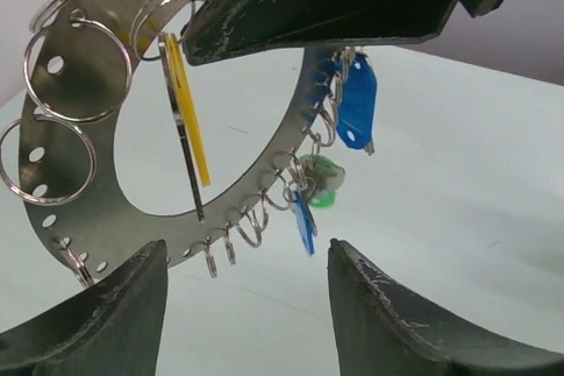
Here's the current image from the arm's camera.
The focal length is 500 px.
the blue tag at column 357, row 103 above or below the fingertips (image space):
above
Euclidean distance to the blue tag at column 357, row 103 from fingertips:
9.4 centimetres
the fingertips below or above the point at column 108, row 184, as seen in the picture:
below
